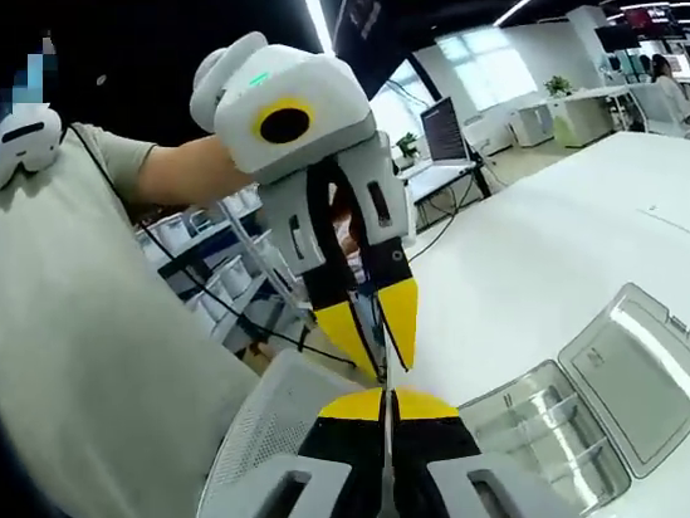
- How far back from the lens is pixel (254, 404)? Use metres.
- 0.240 m
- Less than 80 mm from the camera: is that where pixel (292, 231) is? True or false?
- False
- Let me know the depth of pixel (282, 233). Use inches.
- 6.0 in
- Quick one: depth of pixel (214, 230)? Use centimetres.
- 187.0 cm
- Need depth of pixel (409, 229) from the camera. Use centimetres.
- 13.4 cm
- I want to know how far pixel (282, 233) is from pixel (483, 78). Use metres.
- 4.891 m
